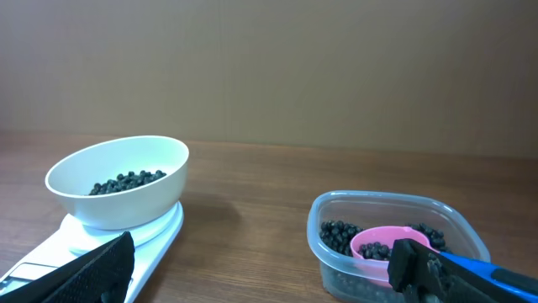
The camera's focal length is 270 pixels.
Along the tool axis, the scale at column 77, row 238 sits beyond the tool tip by eighteen centimetres.
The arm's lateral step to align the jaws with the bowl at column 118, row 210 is sixteen centimetres to the left.
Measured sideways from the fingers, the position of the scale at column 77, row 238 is twenty-three centimetres to the left.
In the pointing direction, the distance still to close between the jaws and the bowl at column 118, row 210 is seventeen centimetres.
